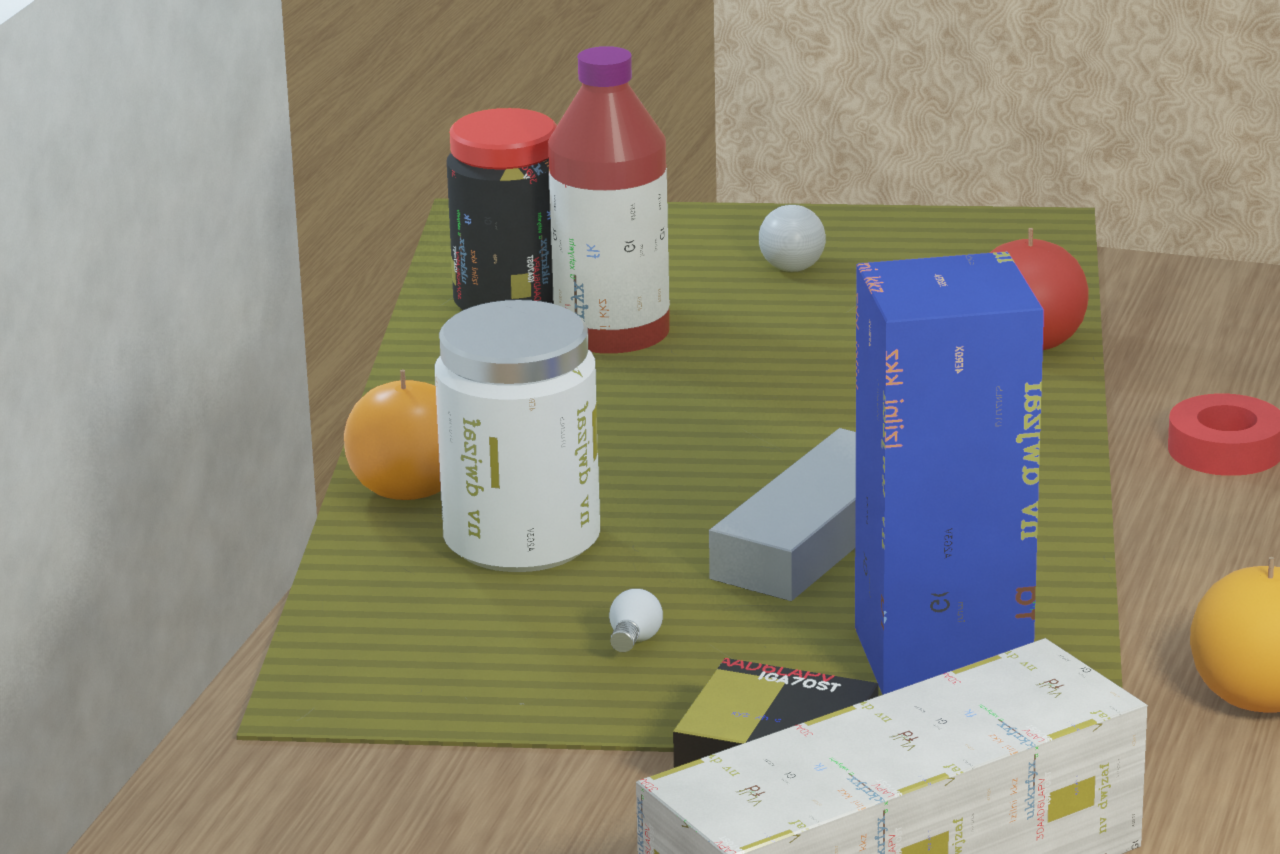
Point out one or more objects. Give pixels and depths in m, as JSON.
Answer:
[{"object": "block", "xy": [791, 524], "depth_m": 1.806}, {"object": "jar", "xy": [500, 207], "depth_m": 2.065}]

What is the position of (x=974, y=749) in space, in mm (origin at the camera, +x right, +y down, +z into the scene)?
(141, 136, 1528)

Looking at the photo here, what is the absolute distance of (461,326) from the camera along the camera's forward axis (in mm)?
1811

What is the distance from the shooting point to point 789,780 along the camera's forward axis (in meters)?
1.509

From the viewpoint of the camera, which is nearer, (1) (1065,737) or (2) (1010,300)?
(1) (1065,737)

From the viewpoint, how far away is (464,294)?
210.2 centimetres

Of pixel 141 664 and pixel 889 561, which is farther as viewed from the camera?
pixel 141 664

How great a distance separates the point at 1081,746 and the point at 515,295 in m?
0.639

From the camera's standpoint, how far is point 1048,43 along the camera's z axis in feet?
7.916

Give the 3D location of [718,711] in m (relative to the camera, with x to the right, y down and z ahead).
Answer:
(0.036, 0.129, 1.646)

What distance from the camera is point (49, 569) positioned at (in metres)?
2.079

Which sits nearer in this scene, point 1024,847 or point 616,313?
point 1024,847

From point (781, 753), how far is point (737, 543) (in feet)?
0.923

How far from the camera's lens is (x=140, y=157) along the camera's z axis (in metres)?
2.133

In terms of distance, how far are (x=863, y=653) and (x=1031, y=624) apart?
0.294 feet

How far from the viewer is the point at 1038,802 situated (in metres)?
1.544

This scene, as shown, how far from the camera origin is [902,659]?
1.700 m

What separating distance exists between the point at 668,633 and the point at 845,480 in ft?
0.466
